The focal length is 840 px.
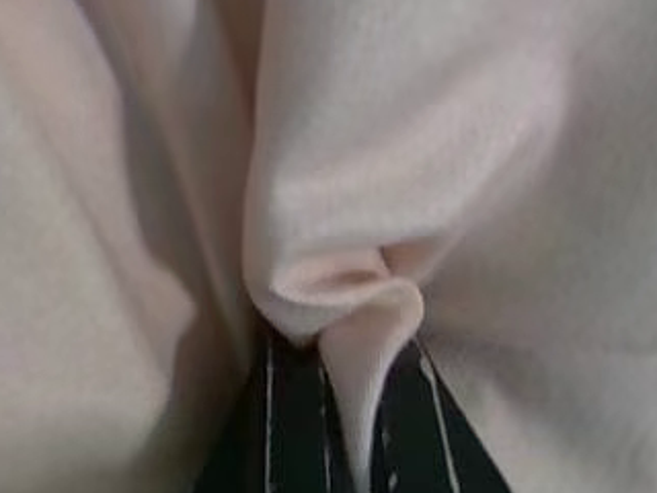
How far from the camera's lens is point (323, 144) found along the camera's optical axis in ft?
0.240

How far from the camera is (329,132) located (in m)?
0.072

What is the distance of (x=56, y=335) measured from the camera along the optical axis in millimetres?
78

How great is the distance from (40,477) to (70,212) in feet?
0.081

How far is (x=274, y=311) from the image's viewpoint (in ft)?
0.252

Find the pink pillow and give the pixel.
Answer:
(536,81)

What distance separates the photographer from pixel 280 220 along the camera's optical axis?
0.075 m

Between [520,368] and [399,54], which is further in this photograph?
[520,368]

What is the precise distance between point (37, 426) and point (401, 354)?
0.114 feet

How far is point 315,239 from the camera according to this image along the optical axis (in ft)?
0.250

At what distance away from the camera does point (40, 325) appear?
3.04 inches

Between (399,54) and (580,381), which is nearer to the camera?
(399,54)

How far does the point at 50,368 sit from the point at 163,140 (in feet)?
0.080

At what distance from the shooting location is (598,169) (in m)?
0.080

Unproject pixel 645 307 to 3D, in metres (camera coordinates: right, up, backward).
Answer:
(0.031, -0.006, -0.084)

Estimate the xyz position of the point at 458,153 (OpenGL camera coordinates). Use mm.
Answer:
(12, 9, -77)
